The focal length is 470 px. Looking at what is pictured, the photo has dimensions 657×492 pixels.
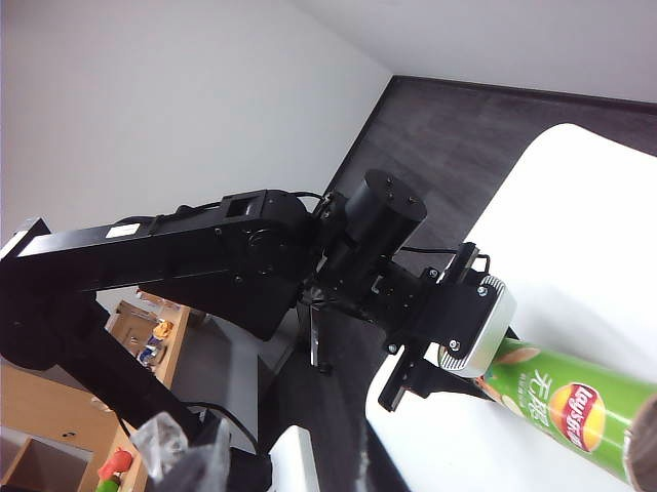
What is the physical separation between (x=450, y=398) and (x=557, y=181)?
0.276 m

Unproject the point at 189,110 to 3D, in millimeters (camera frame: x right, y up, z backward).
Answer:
(-830, 770, -2681)

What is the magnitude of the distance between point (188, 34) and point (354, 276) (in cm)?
261.3

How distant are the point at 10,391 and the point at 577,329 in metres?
2.600

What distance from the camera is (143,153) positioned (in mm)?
2662

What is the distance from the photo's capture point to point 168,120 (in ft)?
8.726

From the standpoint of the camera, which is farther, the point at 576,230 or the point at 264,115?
the point at 264,115

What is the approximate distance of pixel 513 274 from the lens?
53.1 centimetres

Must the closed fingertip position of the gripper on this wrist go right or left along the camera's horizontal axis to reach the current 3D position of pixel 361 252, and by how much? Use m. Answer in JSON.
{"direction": "right", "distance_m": 0.030}

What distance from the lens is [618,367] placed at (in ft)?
1.241

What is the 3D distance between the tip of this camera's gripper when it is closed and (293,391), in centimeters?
262.7

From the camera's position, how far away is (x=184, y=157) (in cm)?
274.7

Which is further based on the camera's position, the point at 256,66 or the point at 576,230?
the point at 256,66

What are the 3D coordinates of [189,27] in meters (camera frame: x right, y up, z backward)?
(-0.787, 1.182, -2.548)

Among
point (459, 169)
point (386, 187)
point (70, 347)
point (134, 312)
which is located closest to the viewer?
point (386, 187)

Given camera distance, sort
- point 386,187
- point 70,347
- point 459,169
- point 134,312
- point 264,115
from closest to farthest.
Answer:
1. point 386,187
2. point 70,347
3. point 459,169
4. point 134,312
5. point 264,115

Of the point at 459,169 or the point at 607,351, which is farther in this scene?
the point at 459,169

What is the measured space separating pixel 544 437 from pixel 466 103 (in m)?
2.146

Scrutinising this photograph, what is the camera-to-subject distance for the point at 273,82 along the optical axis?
279.2 cm

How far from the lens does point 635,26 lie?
1005 mm

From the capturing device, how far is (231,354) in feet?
8.386

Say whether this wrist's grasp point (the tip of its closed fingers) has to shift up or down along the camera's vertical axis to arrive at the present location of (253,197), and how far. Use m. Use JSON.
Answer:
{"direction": "up", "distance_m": 0.074}

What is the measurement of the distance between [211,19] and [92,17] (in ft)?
1.953

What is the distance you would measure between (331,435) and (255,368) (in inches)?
27.32

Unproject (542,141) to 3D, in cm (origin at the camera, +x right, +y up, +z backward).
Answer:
(26.5, 13.1, -59.6)

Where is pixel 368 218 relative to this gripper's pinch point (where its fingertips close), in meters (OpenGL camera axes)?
(0.034, 0.056, -0.250)

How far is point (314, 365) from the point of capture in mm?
2470
